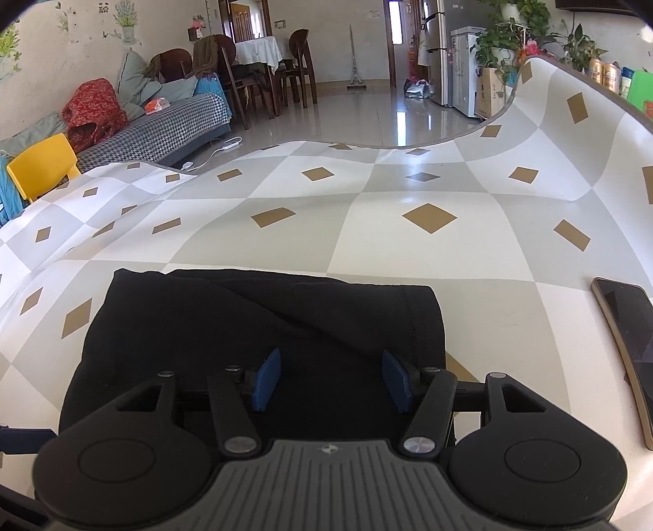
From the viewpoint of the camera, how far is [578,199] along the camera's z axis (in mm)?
307

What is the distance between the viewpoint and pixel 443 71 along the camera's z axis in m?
2.053

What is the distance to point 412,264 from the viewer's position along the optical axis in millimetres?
245

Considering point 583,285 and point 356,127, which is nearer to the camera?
point 583,285

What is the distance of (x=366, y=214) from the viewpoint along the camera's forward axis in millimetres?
315

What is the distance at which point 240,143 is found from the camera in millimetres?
1771

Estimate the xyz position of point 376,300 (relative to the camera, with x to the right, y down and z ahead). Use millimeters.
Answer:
(24, 9, 155)

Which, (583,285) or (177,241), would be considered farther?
(177,241)

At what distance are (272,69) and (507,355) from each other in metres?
2.717

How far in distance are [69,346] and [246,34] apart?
16.444 feet

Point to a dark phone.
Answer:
(629, 347)

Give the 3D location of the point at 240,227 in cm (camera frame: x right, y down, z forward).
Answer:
(-9.9, -6.3, 32.7)

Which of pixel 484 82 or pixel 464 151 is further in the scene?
pixel 484 82

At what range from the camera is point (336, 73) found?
12.275 feet

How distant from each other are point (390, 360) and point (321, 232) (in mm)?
200

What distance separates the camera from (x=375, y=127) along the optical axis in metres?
1.869

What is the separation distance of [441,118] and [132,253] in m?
2.424

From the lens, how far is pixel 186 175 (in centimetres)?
79.2
